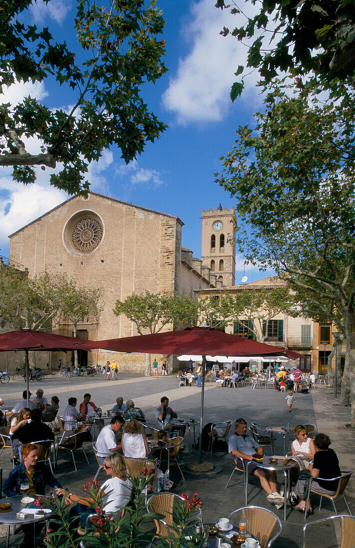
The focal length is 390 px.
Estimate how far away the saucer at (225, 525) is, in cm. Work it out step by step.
Endpoints: (215, 525), (232, 525)
Physical size: about 14.3 cm
Apparent size = 232 - 215 = 17 px
Depth = focal length * physical size / apparent size = 390 * 14.3 / 17 = 328.1 cm
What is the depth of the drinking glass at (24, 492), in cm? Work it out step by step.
Endpoints: (24, 482), (25, 504)
Physical size: about 22.3 cm
Apparent size = sqrt((25 - 24)^2 + (504 - 482)^2) = 22 px
Depth = focal length * physical size / apparent size = 390 * 22.3 / 22 = 395.3 cm
